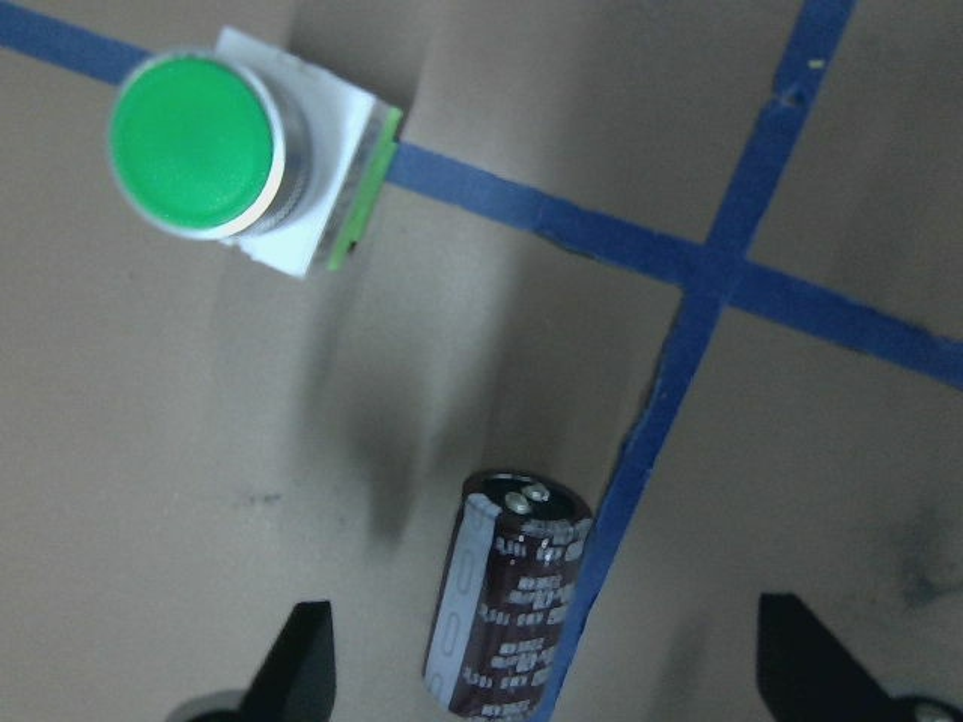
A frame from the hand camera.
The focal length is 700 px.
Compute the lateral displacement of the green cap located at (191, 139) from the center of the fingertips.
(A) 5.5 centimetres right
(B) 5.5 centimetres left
B
